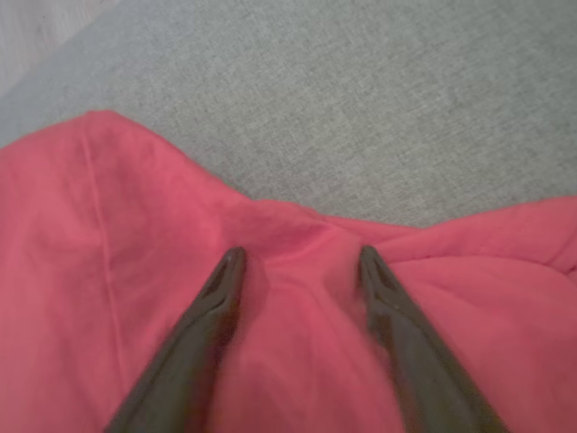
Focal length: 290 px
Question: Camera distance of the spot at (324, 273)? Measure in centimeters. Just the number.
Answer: 9.5

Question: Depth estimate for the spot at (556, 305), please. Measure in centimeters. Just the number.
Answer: 7.8

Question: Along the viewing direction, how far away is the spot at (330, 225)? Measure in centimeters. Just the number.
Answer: 10.3

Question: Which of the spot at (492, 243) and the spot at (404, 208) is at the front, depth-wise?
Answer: spot at (492, 243)

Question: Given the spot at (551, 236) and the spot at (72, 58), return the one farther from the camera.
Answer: spot at (72, 58)

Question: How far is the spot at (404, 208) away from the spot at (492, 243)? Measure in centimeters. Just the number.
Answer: 3.3

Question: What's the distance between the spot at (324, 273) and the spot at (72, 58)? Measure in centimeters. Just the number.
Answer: 21.8

